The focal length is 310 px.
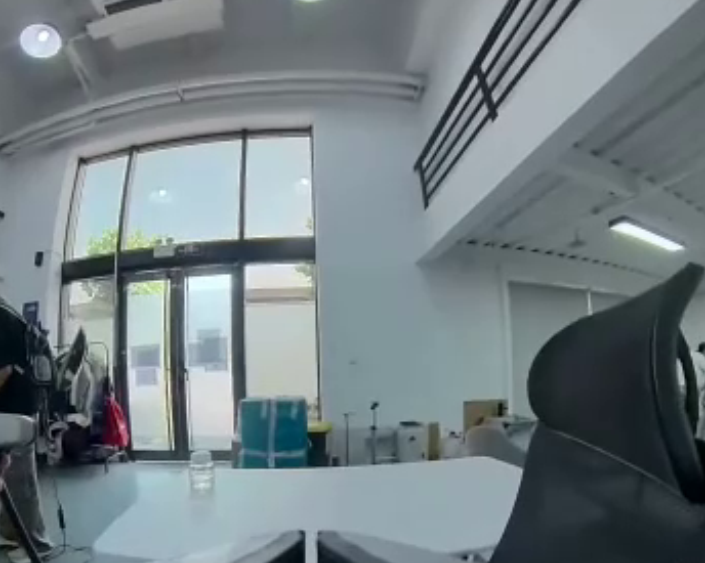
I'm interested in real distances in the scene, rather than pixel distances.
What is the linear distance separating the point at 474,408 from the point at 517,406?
2.119 feet

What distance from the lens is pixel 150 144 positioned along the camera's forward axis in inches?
160.24

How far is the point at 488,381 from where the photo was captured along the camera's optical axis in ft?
11.40

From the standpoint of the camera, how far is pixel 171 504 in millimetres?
559

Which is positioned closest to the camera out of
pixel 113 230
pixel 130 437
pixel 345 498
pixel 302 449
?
pixel 345 498

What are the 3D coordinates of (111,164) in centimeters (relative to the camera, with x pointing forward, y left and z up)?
(395.0, 344.1, 197.3)

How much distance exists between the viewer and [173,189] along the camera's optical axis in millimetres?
3917

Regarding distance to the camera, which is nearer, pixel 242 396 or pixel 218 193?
pixel 242 396

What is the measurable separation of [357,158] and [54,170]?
436.0 centimetres

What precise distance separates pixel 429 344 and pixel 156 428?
3472mm

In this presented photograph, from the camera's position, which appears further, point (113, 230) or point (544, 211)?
point (113, 230)

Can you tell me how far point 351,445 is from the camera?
9.538 ft

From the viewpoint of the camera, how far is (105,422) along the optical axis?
2.67 meters

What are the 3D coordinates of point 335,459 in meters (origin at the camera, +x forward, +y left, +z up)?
(2.928, 0.158, -1.883)

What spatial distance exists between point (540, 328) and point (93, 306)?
5893 mm

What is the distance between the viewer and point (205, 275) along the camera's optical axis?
12.006 ft

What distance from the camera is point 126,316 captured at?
11.059ft
